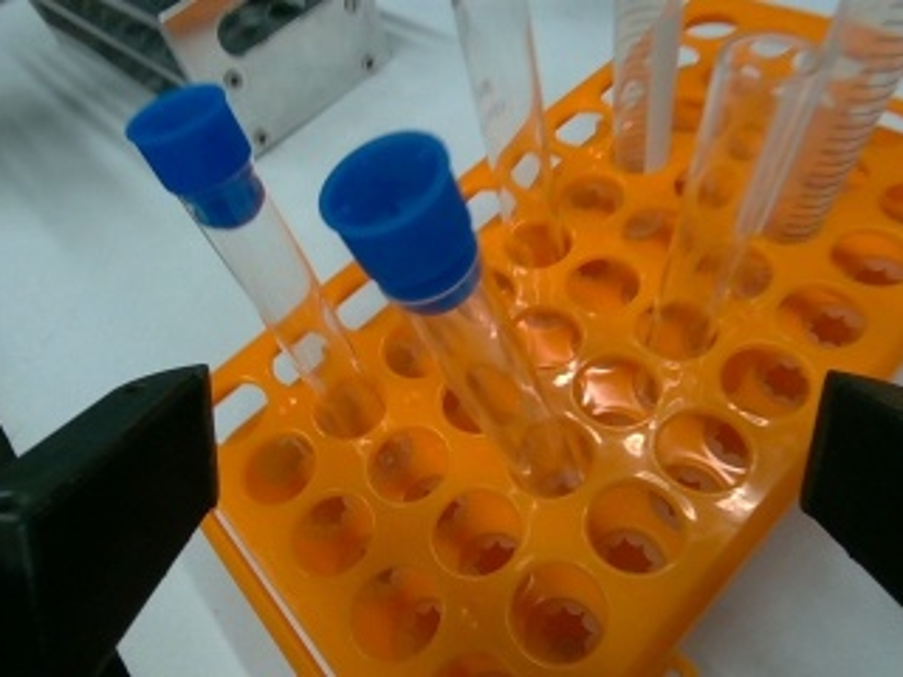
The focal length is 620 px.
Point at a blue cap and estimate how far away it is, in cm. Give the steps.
Position in the image: (393, 207)
Endpoints: (350, 247), (463, 205)
Size in the image = sqrt((463 - 350)^2 + (247 - 205)^2) = 121 px
True size: about 1.4 cm
Distance from the camera = focal length * true size / size in the image = 620 * 1.4 / 121 = 7.2 cm
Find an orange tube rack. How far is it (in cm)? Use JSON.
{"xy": [413, 571], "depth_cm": 12.5}
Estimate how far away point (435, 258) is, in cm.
7.1
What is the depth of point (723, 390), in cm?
13.4
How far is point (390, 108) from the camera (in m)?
0.302
